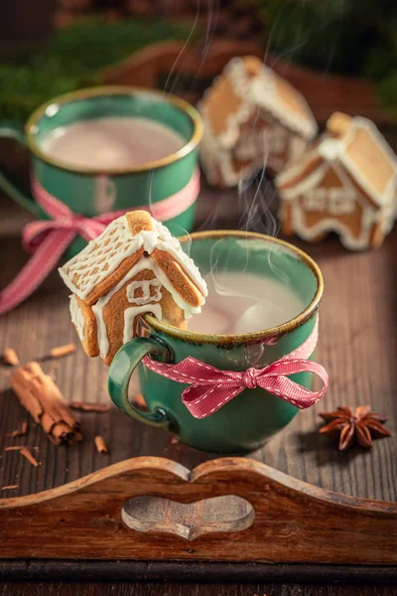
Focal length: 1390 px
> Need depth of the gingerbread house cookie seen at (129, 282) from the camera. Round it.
It's about 64 centimeters away.
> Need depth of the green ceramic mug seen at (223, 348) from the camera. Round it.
It's about 65 centimeters away.
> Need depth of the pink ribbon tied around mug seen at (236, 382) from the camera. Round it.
It's about 65 centimeters away.
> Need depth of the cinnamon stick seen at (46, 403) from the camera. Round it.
It's about 74 centimeters away.
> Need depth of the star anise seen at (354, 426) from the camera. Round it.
It's about 71 centimeters away.
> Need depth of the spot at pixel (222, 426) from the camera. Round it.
It's about 68 centimeters away.
